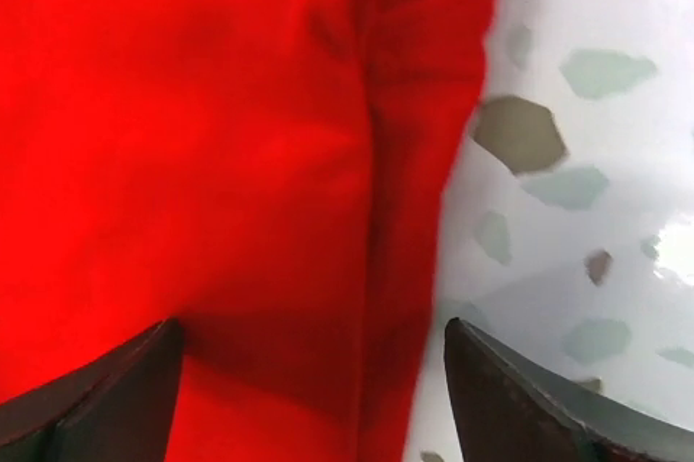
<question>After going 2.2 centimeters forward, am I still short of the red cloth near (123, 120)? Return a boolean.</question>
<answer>true</answer>
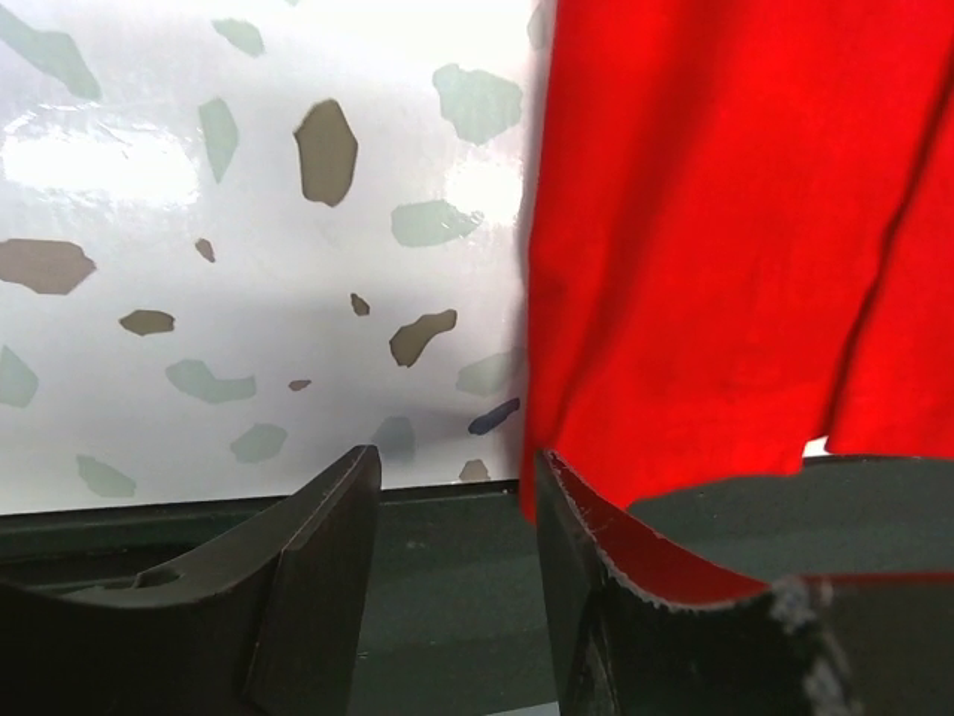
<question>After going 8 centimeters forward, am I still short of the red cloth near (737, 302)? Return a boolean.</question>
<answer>false</answer>
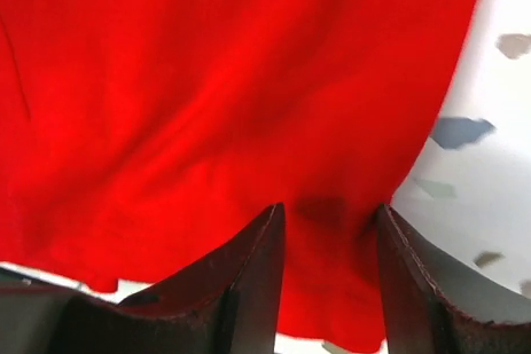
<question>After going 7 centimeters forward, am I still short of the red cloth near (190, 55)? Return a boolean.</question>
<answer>false</answer>
